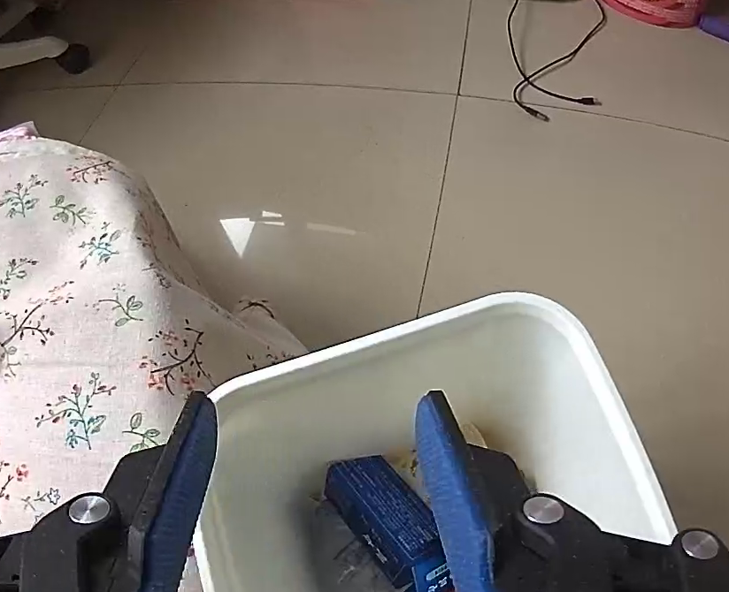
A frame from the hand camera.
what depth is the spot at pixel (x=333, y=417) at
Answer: about 332 millimeters
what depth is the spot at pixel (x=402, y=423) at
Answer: about 380 millimeters
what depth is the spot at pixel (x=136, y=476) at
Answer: about 87 millimeters
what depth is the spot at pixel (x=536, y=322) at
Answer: about 287 millimeters
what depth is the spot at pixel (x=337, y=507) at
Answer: about 424 millimeters
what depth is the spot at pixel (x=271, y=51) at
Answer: about 840 millimeters
